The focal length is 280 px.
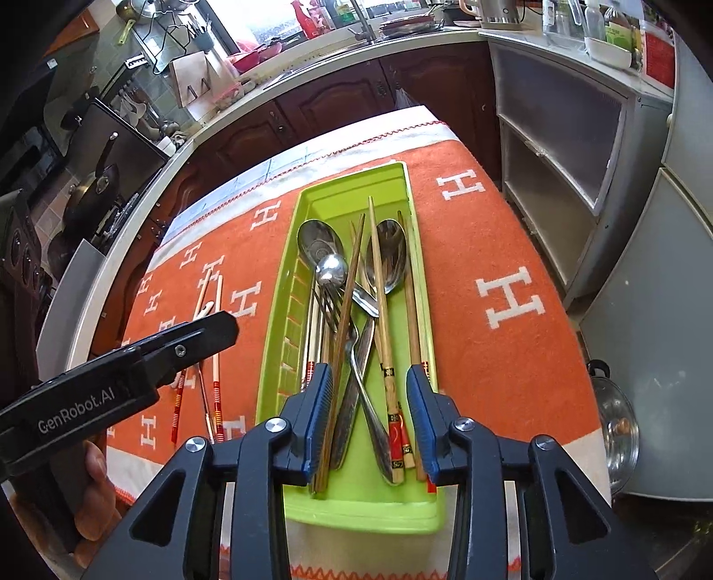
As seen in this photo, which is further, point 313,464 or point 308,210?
point 308,210

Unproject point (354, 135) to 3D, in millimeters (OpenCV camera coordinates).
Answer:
(-24, -298, 417)

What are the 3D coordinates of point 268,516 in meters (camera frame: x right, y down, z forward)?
(-0.022, 0.047, 0.045)

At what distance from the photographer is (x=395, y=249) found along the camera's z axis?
220mm

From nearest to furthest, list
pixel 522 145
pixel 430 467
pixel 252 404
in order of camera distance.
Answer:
pixel 430 467
pixel 252 404
pixel 522 145

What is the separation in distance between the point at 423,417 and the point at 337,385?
0.12 metres

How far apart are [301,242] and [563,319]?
0.768ft

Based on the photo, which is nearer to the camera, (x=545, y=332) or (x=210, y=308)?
(x=545, y=332)

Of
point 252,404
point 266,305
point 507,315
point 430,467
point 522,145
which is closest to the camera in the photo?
point 430,467

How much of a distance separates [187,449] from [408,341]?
0.17 metres

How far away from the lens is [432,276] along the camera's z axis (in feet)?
0.74

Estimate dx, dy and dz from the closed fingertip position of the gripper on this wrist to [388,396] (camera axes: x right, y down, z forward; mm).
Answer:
(12, 23, 43)

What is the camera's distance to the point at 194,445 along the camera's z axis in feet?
0.21

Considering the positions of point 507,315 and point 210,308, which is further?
point 210,308

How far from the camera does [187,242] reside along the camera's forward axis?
43.7 cm

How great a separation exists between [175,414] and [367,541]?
0.25 m

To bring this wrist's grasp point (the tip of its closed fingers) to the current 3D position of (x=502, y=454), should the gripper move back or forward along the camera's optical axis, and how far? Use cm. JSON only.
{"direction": "back", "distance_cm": 6.0}

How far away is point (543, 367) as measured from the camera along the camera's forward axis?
159 mm

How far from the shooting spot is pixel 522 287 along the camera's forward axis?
0.632 feet

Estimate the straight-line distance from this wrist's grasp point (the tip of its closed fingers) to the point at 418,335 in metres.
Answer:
0.08

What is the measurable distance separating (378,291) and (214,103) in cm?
135.5

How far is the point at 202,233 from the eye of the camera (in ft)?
1.40

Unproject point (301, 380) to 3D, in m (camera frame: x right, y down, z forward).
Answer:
(-0.054, 0.060, 0.209)

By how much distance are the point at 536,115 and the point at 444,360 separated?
0.77m

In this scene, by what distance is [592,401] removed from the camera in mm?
133

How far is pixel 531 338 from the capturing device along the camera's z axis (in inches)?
6.78

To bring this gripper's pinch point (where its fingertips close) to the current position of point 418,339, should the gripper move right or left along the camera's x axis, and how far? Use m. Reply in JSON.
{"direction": "right", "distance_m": 0.035}
